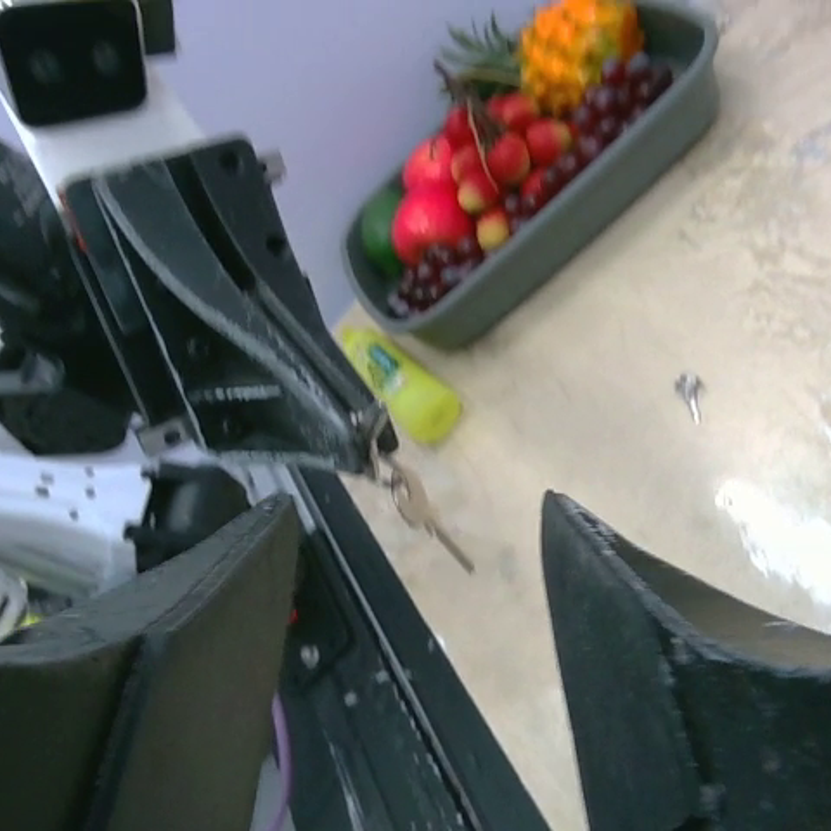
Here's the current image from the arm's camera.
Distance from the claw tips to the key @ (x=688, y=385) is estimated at 0.331 m.
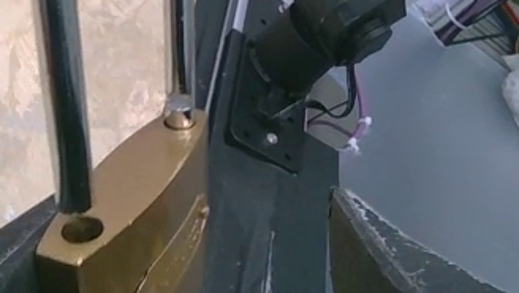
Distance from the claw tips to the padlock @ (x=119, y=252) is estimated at 0.041 m.
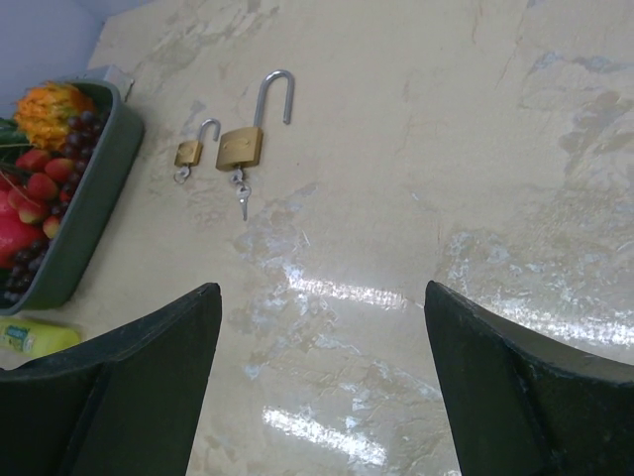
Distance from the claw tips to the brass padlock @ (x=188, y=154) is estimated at 0.422 m.
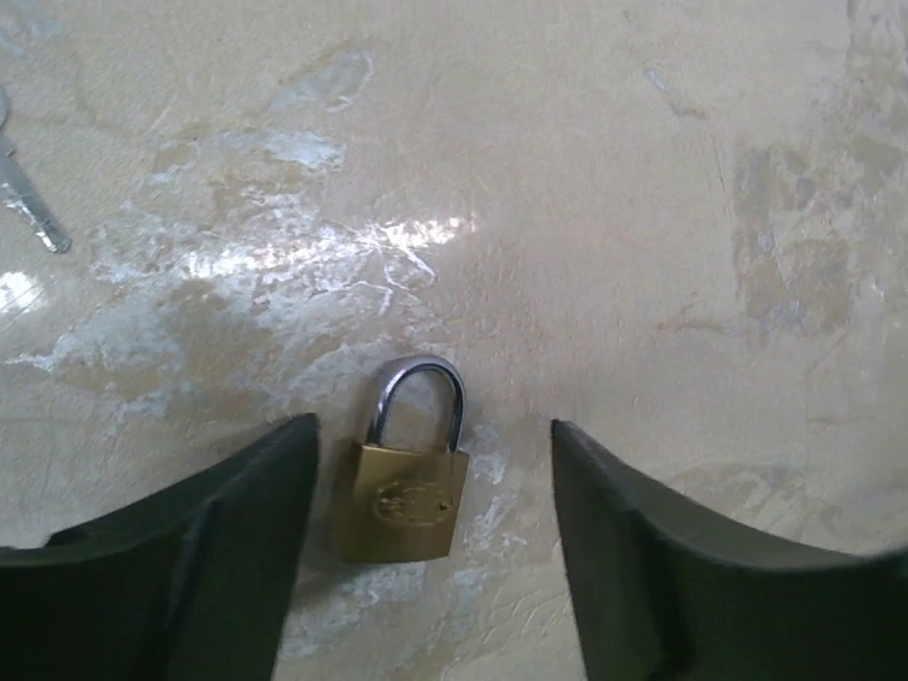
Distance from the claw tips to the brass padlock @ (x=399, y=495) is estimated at 0.018 m.
